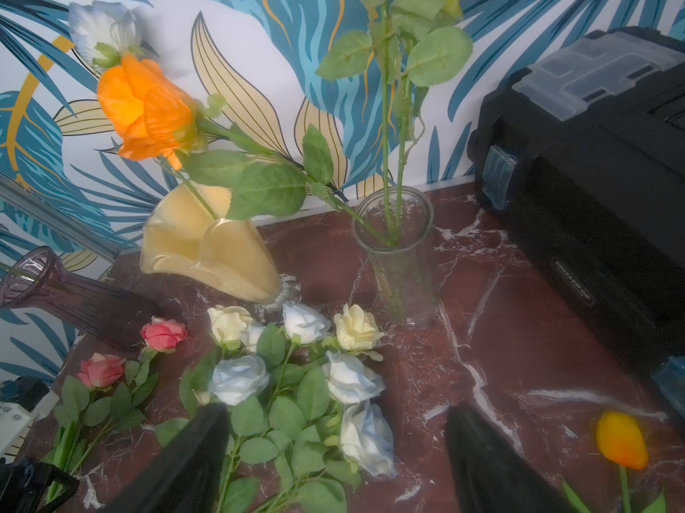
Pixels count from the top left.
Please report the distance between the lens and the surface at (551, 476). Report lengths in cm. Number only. 30.8
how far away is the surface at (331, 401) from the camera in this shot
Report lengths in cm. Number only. 37.4
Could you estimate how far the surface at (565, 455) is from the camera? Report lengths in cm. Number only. 31.2
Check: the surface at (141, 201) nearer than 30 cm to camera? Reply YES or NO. NO
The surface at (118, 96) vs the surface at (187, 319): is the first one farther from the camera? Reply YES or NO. NO
